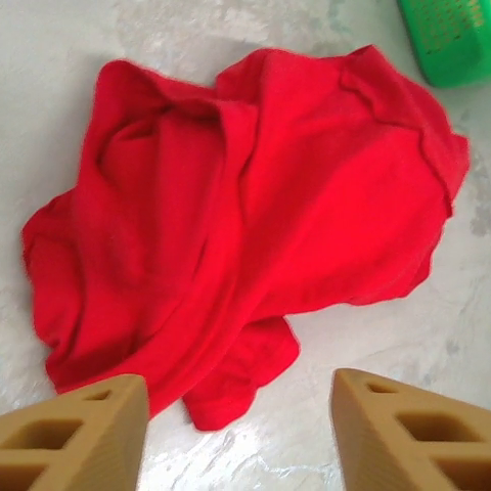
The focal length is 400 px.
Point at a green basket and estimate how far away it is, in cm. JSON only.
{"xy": [462, 48], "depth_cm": 42.0}
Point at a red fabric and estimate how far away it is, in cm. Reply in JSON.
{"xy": [289, 188], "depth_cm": 24.2}
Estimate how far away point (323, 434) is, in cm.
30.4
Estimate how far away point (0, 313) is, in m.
0.21
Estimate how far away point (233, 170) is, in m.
0.23
